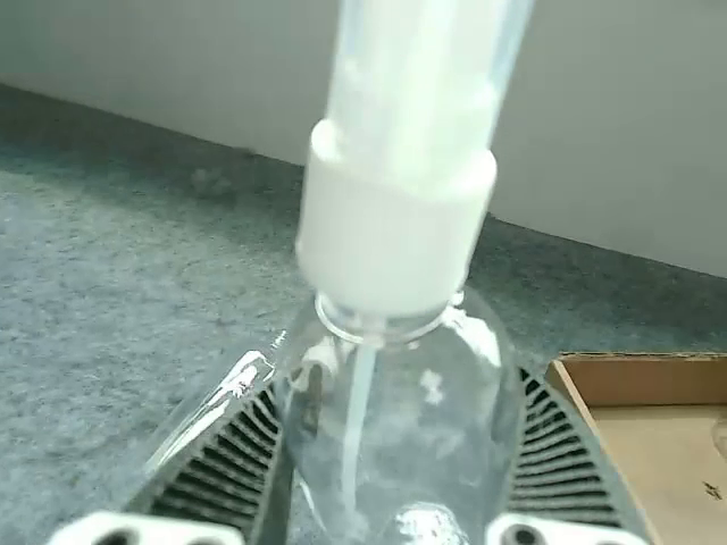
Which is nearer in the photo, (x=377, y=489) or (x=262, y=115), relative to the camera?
(x=377, y=489)

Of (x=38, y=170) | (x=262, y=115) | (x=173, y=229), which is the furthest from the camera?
(x=262, y=115)

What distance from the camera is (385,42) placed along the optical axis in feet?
0.197

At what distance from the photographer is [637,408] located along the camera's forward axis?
0.312 metres

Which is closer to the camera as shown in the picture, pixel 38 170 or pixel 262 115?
pixel 38 170

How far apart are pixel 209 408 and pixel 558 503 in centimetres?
22.3

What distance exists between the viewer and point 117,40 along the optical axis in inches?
19.37

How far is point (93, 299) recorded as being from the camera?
320 millimetres

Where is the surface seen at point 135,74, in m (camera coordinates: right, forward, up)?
(-0.237, 0.505, 0.196)

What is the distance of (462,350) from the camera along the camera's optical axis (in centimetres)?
8.9

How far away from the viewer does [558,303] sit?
1.270 ft

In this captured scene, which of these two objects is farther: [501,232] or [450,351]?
[501,232]

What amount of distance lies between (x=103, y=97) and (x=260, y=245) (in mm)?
285

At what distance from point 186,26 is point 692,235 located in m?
0.481

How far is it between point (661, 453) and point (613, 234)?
22.2cm

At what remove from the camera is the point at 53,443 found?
24.3 centimetres

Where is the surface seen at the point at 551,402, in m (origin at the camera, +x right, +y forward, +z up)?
(0.035, 0.102, -0.026)

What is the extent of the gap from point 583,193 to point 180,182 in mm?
350

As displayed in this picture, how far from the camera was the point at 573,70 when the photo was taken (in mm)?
399

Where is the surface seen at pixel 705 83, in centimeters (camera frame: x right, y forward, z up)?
(24.3, 37.8, 14.0)

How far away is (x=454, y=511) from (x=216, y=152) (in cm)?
46.8

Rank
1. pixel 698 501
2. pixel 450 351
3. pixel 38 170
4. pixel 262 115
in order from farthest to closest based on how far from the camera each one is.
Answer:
pixel 262 115
pixel 38 170
pixel 698 501
pixel 450 351

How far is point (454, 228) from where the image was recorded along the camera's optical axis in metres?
0.073
